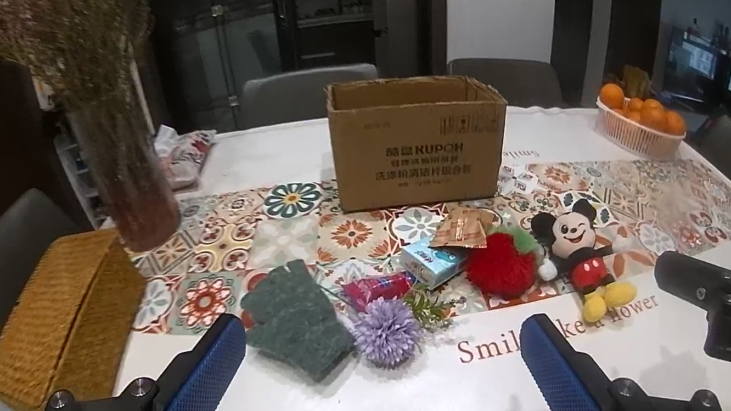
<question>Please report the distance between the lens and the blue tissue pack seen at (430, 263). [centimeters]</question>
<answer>34.4 cm</answer>
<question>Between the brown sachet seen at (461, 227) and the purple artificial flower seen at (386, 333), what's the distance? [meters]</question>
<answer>0.144 m</answer>
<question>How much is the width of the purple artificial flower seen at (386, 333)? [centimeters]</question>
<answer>5.7 cm</answer>
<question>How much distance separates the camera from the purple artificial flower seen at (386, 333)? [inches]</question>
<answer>10.6 in</answer>
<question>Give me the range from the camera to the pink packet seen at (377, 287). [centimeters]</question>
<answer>33.0 cm</answer>
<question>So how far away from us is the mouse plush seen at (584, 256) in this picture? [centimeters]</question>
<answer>33.6 cm</answer>
